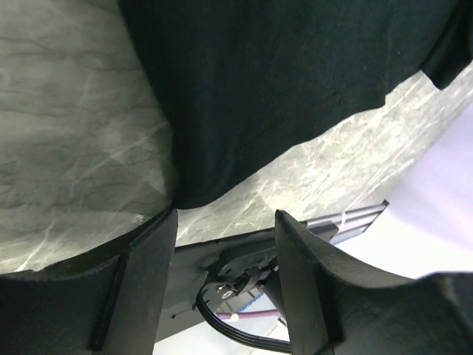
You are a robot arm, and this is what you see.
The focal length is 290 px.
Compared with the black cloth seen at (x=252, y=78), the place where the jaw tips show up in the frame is lower.
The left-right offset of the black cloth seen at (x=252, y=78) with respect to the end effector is 12 millimetres to the right.
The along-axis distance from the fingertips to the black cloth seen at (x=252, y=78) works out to 24 millimetres.
